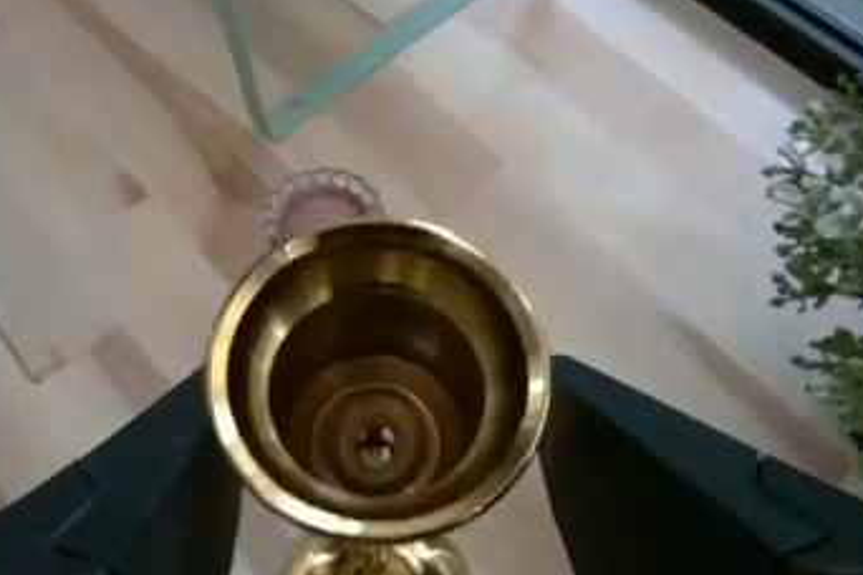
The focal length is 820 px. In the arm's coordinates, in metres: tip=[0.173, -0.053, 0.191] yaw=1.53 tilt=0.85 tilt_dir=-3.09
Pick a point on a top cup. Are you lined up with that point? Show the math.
Top cup: at (374, 389)
Spot straight below the gripper: (410, 403)
Error right in the picture: about -0.004 m
Error up in the picture: about 0.001 m
Picture right, in the arm's axes = (cos(yaw), sin(yaw)) = (cos(1.53), sin(1.53)) = (0.041, 0.999)
Picture up, in the arm's axes = (-sin(yaw), cos(yaw)) = (-0.999, 0.041)
Move = error right * picture right + error up * picture up = -0.004 * (0.041, 0.999) + 0.001 * (-0.999, 0.041) = (-0.001, -0.004) m
New position = tip + move = (0.173, -0.053) + (-0.001, -0.004) = (0.172, -0.057) m
Length of the move = sqrt((-0.001)^2 + (-0.004)^2) = 0.004 m
Lined up (within 0.02 m)? 0.004 < 0.02, so yes
